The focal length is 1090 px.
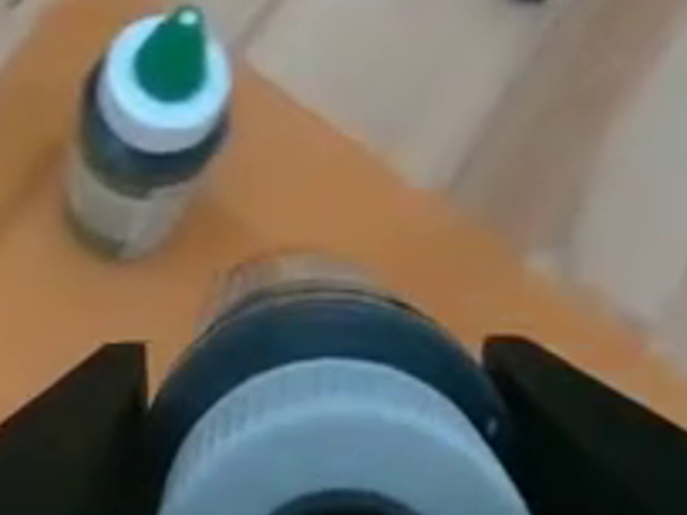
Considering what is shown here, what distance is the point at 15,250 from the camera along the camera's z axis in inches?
12.02

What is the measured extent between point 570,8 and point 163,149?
0.199 metres

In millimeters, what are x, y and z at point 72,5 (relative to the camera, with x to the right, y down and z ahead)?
(-85, -79, 330)

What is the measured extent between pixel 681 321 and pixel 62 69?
0.211m

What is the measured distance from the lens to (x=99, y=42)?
330 mm

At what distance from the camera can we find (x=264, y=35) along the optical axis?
34.7cm

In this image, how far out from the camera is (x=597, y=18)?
1.268ft

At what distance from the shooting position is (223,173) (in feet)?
1.083

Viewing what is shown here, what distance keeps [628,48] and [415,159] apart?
9.3cm

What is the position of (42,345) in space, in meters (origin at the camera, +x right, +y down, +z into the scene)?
(-0.085, 0.025, 0.301)

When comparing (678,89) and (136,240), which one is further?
(678,89)

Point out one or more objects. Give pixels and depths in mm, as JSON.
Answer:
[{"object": "small pale food coloring bottle", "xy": [345, 499], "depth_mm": 77}]

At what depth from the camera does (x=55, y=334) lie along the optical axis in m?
0.303

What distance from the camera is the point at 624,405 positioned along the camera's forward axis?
91mm

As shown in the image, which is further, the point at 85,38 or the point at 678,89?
the point at 678,89

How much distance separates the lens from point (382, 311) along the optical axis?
94 mm

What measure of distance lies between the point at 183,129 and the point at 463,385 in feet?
0.486
